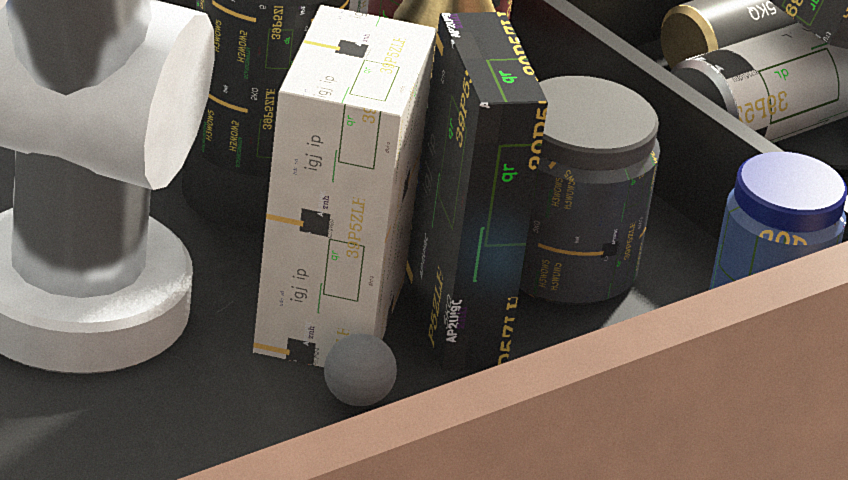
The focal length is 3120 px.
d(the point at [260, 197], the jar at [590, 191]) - 0.20 metres
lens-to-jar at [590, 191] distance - 1.76 metres
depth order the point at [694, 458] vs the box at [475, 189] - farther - the box at [475, 189]
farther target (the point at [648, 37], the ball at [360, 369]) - the point at [648, 37]
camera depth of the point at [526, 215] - 1.70 metres
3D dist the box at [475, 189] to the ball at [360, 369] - 0.12 metres
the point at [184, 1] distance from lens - 1.89 metres
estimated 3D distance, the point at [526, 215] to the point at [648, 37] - 0.40 metres
